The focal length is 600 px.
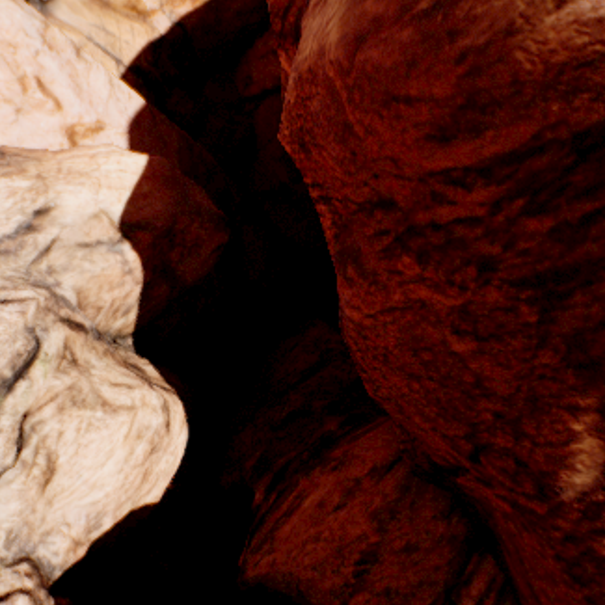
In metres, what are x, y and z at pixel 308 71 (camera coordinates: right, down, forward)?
(0.01, -2.74, 7.52)

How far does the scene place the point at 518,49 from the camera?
442cm

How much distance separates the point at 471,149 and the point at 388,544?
8.84 metres

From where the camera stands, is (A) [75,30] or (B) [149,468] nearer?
(B) [149,468]

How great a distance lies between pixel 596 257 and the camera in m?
4.80

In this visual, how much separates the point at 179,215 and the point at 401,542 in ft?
25.3

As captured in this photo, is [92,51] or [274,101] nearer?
[92,51]

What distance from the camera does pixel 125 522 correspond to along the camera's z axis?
10803 millimetres

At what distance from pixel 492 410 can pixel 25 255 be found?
759cm

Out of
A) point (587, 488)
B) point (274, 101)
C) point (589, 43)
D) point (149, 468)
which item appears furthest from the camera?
point (274, 101)

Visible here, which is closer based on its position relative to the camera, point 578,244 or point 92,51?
point 578,244

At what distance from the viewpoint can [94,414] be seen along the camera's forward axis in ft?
31.6

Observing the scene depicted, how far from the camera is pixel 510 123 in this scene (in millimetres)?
4916

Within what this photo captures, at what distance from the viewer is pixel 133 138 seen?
15.0 meters

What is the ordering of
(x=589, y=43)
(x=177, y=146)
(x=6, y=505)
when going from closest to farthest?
1. (x=589, y=43)
2. (x=6, y=505)
3. (x=177, y=146)

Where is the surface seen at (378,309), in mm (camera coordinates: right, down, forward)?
(866, 125, 7277)

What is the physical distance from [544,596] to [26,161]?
10.4 m

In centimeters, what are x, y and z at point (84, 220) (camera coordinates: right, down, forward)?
(-382, -139, 1015)

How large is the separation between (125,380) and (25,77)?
26.3 feet

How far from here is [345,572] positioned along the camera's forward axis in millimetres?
11751

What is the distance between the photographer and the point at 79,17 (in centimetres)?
2191

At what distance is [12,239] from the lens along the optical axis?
9386 millimetres

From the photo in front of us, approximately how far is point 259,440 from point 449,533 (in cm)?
535
